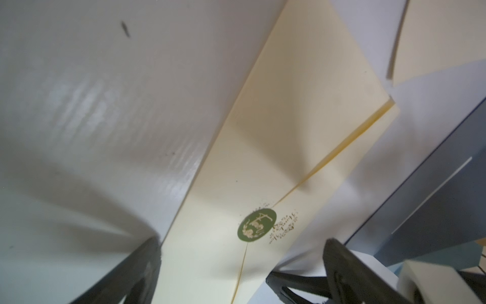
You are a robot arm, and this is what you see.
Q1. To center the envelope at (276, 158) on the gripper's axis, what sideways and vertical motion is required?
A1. 0.8 inches right; 1.4 inches up

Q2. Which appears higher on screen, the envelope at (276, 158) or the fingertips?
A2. the envelope at (276, 158)

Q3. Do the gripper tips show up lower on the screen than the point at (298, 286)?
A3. no

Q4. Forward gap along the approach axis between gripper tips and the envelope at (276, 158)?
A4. 1.2 inches

